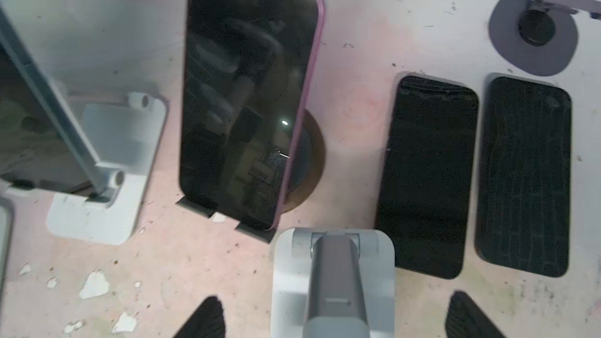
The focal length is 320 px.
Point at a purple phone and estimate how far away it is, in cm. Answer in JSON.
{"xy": [254, 12], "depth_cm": 16.6}
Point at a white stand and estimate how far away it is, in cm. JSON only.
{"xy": [123, 131], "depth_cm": 26.9}
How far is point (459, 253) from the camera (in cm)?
25.3
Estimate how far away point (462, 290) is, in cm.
25.1
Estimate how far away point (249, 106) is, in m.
0.189
